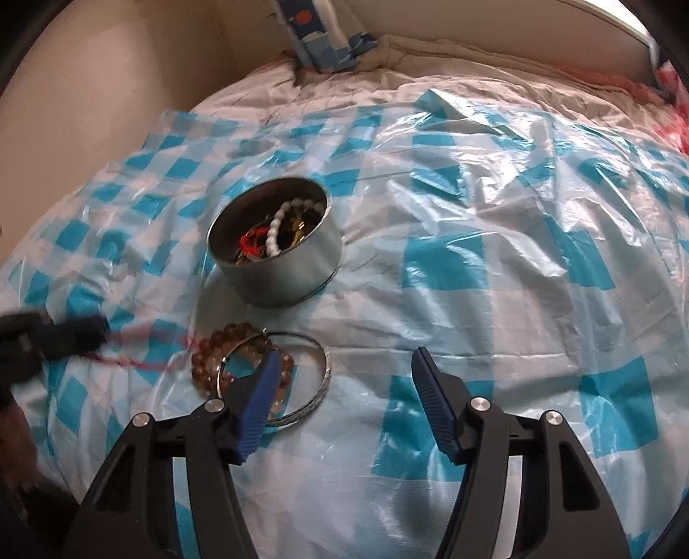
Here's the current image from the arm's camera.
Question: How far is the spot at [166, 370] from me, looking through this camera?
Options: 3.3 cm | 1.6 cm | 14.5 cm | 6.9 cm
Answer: 14.5 cm

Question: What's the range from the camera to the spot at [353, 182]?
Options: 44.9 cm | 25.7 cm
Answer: 25.7 cm

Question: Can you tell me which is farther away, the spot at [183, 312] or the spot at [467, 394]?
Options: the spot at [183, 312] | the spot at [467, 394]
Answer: the spot at [183, 312]

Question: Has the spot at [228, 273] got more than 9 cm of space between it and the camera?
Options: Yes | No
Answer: Yes

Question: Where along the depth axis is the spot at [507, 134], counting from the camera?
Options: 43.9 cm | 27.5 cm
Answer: 27.5 cm

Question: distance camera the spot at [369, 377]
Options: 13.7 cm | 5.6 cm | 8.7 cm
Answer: 13.7 cm

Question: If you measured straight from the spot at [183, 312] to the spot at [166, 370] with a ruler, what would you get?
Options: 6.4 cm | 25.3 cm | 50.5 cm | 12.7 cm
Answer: 6.4 cm

